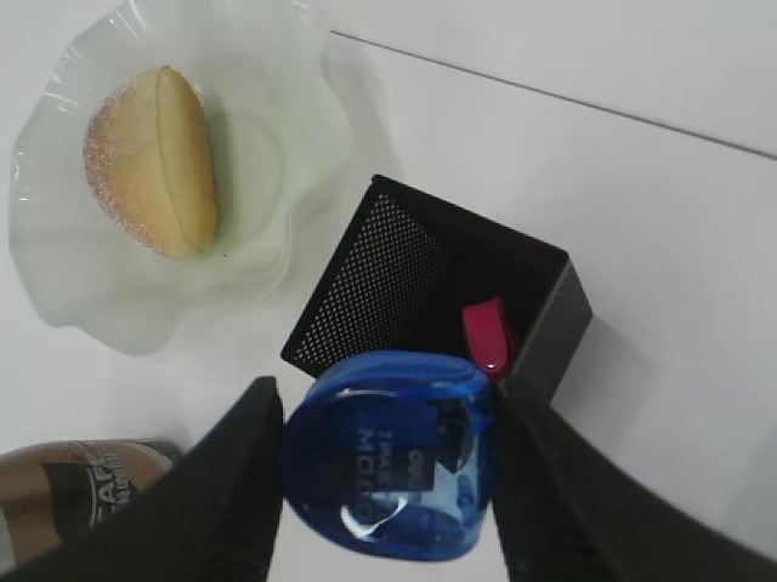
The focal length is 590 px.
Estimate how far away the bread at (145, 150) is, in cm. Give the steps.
Actual size: about 10.0 cm
Edges: (136, 78), (159, 251)
Size in the image = sqrt((159 - 136)^2 + (251 - 78)^2) = 175 px
Distance = focal length * actual size / size in the image = 590 * 10.0 / 175 = 33.7 cm
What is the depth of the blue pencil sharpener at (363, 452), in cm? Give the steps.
Actual size: about 3.6 cm
Edges: (284, 447), (494, 462)
Size in the image = sqrt((494 - 284)^2 + (462 - 447)^2) = 211 px
Distance = focal length * actual size / size in the image = 590 * 3.6 / 211 = 10.1 cm
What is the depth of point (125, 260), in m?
0.365
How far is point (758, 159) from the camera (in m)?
0.260
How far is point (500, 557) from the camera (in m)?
0.260
